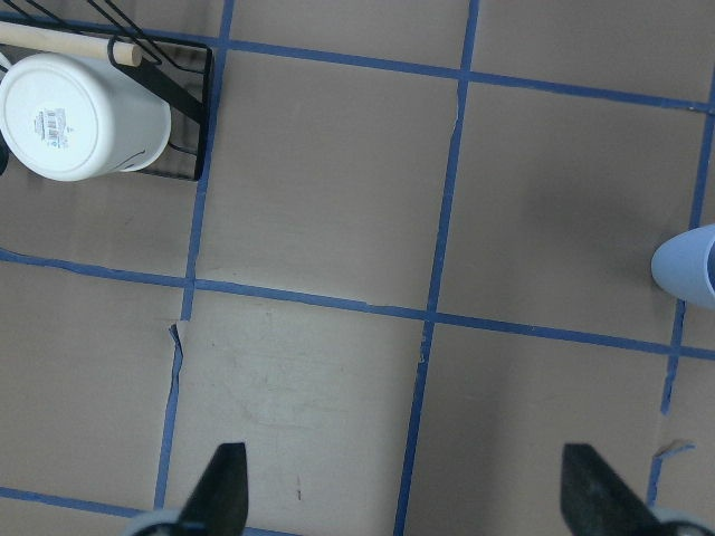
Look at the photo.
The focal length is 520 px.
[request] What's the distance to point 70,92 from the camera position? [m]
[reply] Approximately 0.345 metres.
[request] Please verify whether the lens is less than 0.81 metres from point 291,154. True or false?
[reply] true
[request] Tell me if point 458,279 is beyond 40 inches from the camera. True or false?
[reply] false
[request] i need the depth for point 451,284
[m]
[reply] It's 0.507 metres away.
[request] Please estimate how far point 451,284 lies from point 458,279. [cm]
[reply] Around 0.8 centimetres, point to point.
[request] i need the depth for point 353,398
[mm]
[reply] Roughly 510 millimetres.
